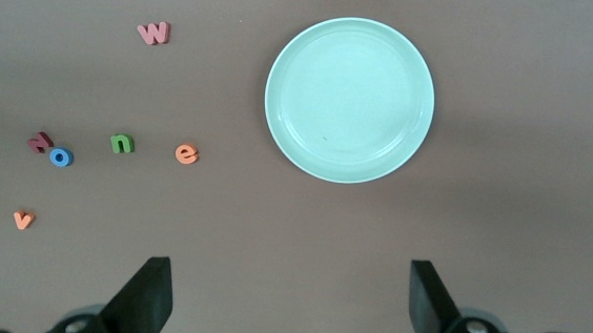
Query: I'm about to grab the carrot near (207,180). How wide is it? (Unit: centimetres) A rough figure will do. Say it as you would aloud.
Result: No carrot visible
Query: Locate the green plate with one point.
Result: (349,100)
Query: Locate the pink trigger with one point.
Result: No pink trigger in this image
